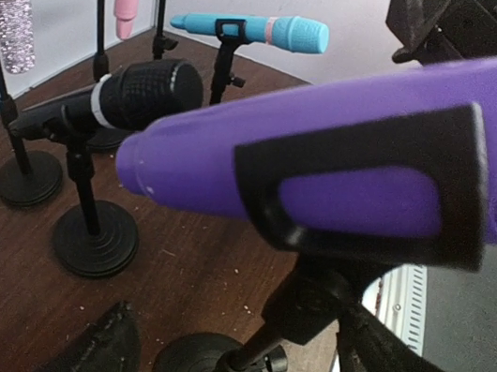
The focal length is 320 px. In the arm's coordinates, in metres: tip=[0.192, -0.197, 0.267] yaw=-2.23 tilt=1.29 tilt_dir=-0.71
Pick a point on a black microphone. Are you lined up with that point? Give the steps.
Black microphone: at (150, 91)
Going straight down, the gripper lands: below the picture
Error right in the picture ≈ -0.053 m
Error up in the picture ≈ 0.117 m
Picture right, in the arm's axes = (cos(yaw), sin(yaw)) = (cos(-2.23), sin(-2.23)) = (-0.612, -0.790)
Picture up, in the arm's axes = (-sin(yaw), cos(yaw)) = (0.790, -0.612)
Move = error right × picture right + error up × picture up = -0.053 × (-0.612, -0.790) + 0.117 × (0.790, -0.612) = (0.125, -0.030) m
New position = tip + move = (0.192, -0.197) + (0.125, -0.030) = (0.317, -0.227) m
Length of the move = √(0.125² + (-0.030)²) = 0.129 m
Lined up (within 0.02 m)? 0.129 ≥ 0.02, so no
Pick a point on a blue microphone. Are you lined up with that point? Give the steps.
Blue microphone: at (296, 34)
Going straight down, the gripper lands: below the picture
Error right in the picture ≈ 0.067 m
Error up in the picture ≈ 0.309 m
Picture right, in the arm's axes = (cos(yaw), sin(yaw)) = (cos(-2.23), sin(-2.23)) = (-0.612, -0.790)
Picture up, in the arm's axes = (-sin(yaw), cos(yaw)) = (0.790, -0.612)
Move = error right × picture right + error up × picture up = 0.067 × (-0.612, -0.790) + 0.309 × (0.790, -0.612) = (0.203, -0.242) m
New position = tip + move = (0.192, -0.197) + (0.203, -0.242) = (0.395, -0.439) m
Length of the move = √(0.203² + (-0.242)²) = 0.316 m
Lined up (within 0.02 m)? 0.316 ≥ 0.02, so no
